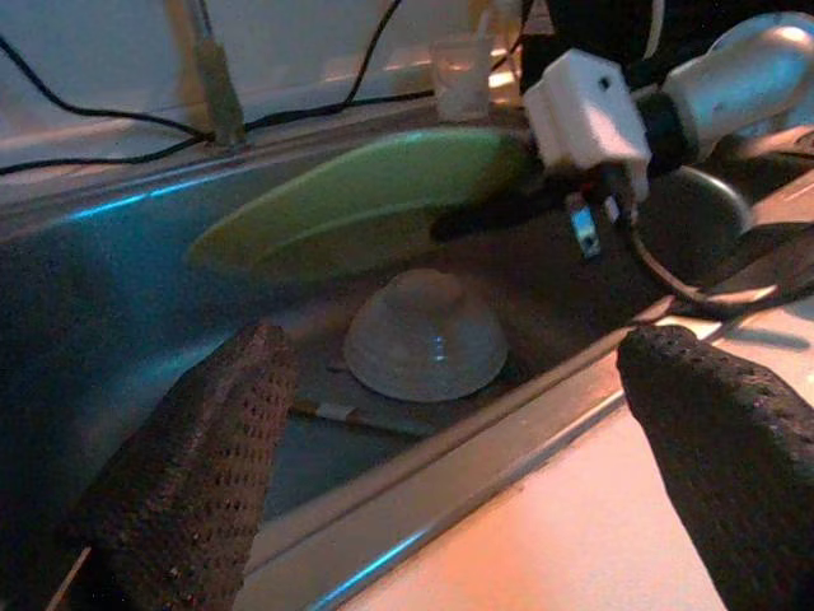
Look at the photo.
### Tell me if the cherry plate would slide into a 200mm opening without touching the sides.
No cherry plate in view, so I can't say.

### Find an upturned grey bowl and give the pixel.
x=426, y=336

